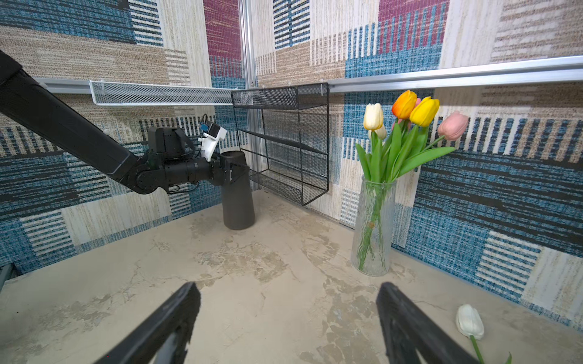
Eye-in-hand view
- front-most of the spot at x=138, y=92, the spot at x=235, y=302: the spot at x=235, y=302
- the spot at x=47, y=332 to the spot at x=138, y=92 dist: 52 cm
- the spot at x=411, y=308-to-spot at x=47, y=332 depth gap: 28 cm
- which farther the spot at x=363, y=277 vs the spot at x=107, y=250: the spot at x=107, y=250
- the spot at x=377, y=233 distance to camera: 43 cm
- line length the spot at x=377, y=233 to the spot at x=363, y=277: 10 cm
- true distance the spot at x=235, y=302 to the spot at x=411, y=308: 40 cm
